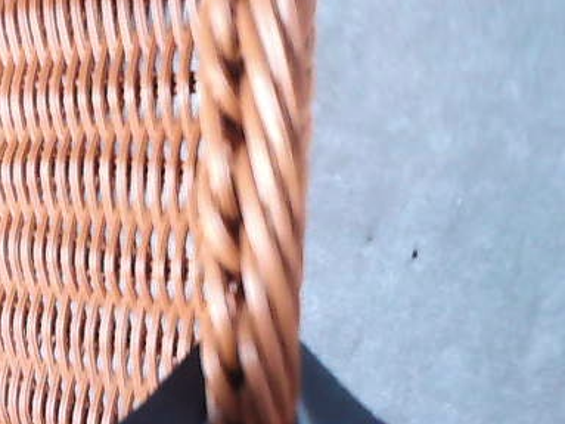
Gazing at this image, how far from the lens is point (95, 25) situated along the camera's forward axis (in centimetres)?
18.6

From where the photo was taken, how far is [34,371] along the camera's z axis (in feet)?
0.64

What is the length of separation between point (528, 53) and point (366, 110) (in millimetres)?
84

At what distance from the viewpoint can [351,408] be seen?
0.10 m

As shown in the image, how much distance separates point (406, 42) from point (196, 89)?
0.22 metres

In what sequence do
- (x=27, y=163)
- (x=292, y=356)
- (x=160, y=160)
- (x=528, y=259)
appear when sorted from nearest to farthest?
(x=292, y=356) < (x=160, y=160) < (x=27, y=163) < (x=528, y=259)

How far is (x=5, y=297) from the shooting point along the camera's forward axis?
7.96 inches

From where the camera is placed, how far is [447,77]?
13.70 inches

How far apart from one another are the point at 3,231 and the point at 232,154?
0.447 feet

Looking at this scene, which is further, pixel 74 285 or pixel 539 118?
pixel 539 118

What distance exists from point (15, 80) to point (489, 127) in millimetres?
226

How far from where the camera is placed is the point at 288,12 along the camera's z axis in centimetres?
8.8

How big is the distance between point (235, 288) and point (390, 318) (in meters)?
0.24

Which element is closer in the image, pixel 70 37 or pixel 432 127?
pixel 70 37

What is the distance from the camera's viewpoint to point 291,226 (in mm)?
90

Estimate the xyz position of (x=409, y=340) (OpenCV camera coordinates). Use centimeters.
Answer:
(6.0, 6.1, 32.0)

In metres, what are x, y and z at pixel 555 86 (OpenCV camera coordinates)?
(0.131, -0.060, 0.327)

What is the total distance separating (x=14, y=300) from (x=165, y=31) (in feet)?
0.31

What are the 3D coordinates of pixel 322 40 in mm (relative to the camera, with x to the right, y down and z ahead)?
(23, -98, 381)

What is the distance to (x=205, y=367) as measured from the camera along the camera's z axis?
0.09 meters

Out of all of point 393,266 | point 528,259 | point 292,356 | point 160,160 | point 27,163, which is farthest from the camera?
point 393,266

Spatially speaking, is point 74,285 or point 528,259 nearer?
point 74,285

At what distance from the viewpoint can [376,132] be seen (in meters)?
0.35
